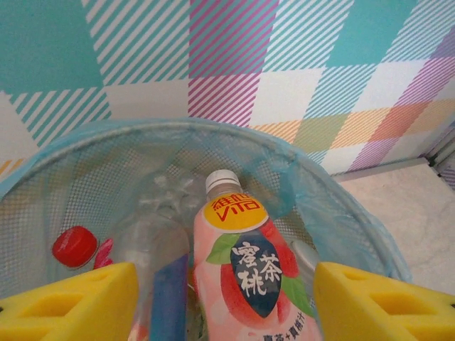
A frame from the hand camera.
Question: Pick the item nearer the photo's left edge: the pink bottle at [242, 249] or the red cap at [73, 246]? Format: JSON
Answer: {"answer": "the red cap"}

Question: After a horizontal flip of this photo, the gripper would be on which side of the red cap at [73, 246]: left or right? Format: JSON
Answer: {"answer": "left"}

